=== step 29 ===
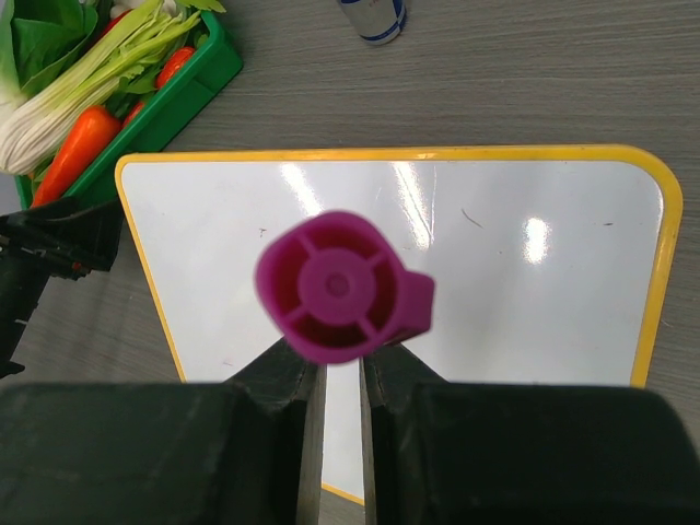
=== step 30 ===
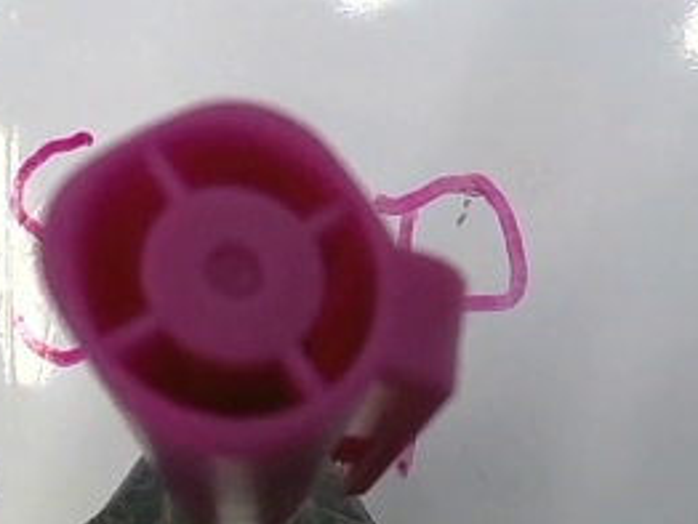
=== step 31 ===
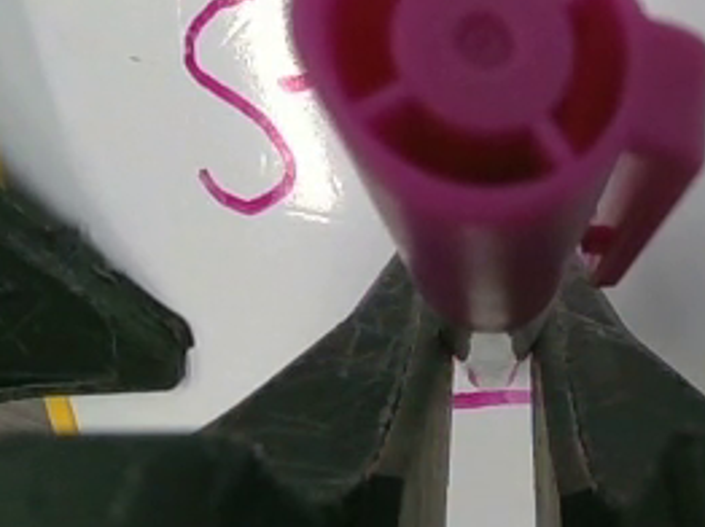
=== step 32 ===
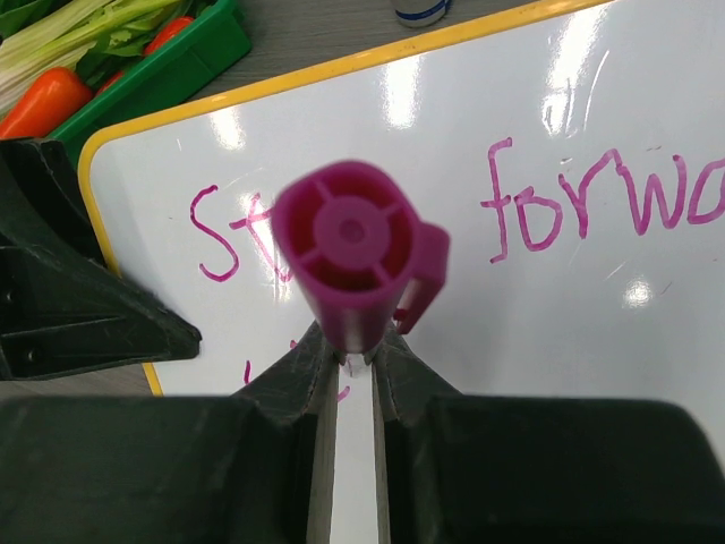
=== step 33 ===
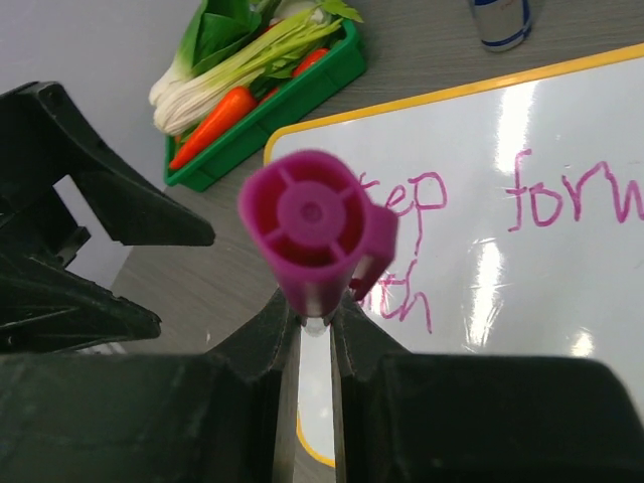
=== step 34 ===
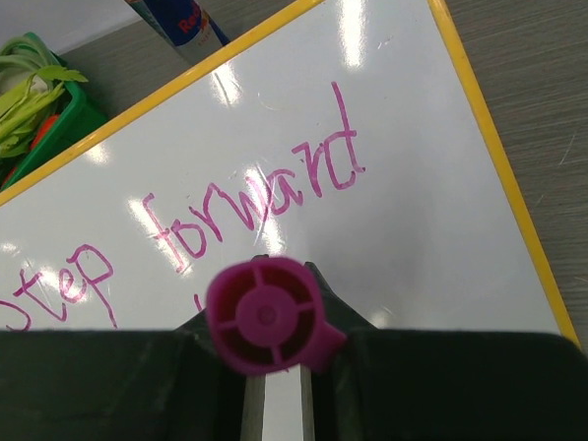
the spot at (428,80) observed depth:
0.17 m.
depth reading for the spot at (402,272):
0.20 m.
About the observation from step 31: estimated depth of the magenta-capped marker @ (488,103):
0.05 m.
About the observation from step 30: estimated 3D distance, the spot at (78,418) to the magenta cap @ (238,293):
0.16 m.
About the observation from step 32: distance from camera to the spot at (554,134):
0.16 m.
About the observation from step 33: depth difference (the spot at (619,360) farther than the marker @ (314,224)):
0.15 m.
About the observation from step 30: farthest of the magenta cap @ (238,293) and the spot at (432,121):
The spot at (432,121).
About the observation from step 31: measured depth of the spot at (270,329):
0.22 m.
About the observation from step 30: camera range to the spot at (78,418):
0.20 m.
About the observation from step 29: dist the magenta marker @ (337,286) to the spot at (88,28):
0.58 m.
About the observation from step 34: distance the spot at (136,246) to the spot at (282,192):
0.09 m.
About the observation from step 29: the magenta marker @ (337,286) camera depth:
0.07 m.
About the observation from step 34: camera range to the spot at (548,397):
0.03 m.
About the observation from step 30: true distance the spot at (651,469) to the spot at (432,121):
0.07 m.
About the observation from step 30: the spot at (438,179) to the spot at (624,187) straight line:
0.03 m.
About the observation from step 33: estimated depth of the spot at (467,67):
0.45 m.
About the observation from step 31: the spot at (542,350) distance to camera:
0.11 m.
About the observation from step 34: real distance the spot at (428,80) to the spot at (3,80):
0.62 m.
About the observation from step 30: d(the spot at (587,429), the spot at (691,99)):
0.06 m.
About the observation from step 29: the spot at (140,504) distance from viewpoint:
0.03 m.
